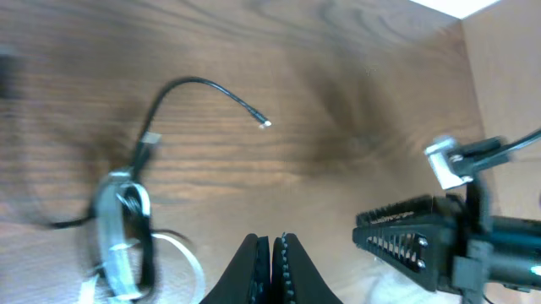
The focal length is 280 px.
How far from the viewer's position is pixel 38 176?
0.231 m

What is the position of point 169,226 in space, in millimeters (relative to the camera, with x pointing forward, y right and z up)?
(283, -106, -77)

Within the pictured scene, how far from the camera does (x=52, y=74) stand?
246 mm

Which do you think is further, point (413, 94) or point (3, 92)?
point (413, 94)

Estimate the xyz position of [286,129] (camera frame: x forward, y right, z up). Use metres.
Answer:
(0.381, 0.020, 0.031)

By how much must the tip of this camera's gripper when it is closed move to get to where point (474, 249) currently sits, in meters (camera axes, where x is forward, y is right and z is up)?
(0.127, 0.167, -0.046)

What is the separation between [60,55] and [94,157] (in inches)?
3.91

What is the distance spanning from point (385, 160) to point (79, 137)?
1.475ft

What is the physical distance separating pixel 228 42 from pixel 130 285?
0.291 m

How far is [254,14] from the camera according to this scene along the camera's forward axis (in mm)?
378

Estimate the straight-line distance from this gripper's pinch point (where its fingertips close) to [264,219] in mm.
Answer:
254

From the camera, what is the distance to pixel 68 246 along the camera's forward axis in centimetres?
23.6

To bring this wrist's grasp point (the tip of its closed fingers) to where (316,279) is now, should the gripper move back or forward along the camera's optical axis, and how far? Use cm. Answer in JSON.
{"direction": "back", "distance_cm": 3.2}

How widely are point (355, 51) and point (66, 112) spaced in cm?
43.6

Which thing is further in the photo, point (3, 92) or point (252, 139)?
point (252, 139)

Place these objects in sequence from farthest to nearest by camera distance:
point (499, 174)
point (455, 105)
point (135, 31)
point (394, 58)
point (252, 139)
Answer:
point (499, 174) → point (455, 105) → point (394, 58) → point (252, 139) → point (135, 31)

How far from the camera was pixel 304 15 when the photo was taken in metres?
0.430

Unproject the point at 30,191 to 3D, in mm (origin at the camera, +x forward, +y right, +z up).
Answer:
(227, -202, -33)

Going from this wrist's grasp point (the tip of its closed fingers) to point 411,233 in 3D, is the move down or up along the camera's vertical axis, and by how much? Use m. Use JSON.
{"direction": "down", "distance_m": 0.039}

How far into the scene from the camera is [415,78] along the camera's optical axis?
0.587m

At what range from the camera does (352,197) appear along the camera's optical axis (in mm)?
435

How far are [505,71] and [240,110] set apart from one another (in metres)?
0.741

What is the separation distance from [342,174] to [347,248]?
0.112 m

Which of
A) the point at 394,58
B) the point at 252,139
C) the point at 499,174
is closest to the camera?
the point at 252,139

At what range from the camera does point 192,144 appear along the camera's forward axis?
0.307m

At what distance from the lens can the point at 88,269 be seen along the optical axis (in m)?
0.241
